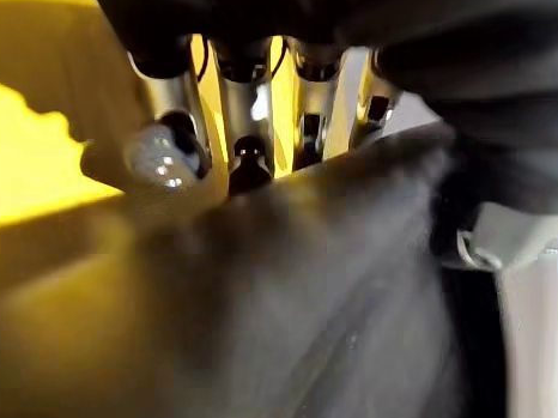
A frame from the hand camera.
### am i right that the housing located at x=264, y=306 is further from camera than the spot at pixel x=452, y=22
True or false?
True.

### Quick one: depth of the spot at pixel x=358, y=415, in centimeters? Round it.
8

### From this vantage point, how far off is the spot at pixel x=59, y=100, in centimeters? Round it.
10

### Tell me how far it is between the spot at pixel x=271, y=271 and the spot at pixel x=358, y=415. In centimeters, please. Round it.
4

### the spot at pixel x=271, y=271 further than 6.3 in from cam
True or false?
False.

